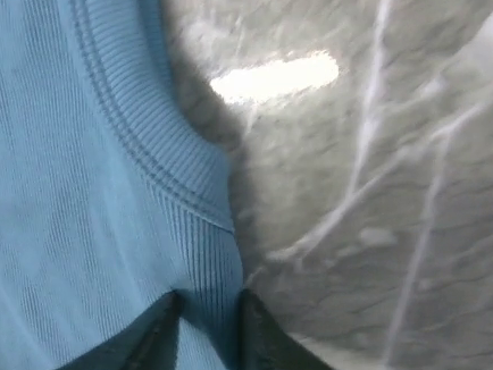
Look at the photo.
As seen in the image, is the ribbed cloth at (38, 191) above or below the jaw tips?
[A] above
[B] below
[A]
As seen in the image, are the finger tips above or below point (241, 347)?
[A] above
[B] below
[A]
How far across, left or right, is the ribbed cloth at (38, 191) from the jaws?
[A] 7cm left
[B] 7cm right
[A]
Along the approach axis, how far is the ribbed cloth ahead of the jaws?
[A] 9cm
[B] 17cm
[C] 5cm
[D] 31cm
[C]
